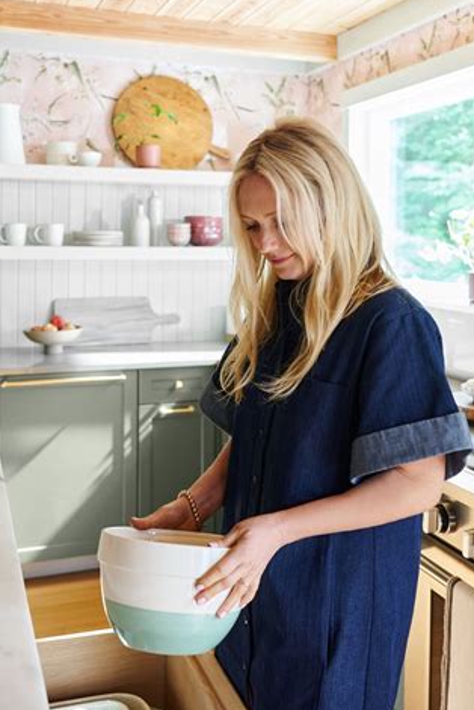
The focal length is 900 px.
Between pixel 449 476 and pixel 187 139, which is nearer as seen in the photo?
pixel 449 476

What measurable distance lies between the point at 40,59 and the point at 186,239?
106 centimetres

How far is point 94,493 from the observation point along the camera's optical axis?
12.3ft

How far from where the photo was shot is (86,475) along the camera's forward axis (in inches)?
147

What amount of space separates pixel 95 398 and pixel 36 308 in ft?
2.57

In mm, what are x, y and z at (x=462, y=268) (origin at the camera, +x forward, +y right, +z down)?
(3577, 908, -349)

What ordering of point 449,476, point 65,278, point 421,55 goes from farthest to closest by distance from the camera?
point 65,278 → point 421,55 → point 449,476

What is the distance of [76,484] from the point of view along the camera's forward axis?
3730mm

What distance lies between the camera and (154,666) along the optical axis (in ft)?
4.93

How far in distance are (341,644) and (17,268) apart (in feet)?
10.5

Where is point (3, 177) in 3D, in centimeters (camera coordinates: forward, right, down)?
(394, -100, -76)

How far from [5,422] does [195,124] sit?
1.78m

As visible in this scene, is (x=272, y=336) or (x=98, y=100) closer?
(x=272, y=336)

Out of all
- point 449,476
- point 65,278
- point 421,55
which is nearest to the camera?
point 449,476

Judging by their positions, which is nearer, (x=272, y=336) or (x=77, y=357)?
(x=272, y=336)

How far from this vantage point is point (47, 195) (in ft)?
14.0

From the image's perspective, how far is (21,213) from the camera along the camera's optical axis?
13.9ft

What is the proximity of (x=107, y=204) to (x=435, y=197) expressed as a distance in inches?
62.1

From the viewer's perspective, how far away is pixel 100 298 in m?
4.38

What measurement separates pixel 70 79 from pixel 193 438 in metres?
1.81

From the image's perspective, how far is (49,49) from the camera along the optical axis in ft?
13.8

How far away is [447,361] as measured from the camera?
3421 mm

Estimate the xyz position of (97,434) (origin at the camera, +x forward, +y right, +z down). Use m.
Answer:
(3.74, -0.57, 0.33)
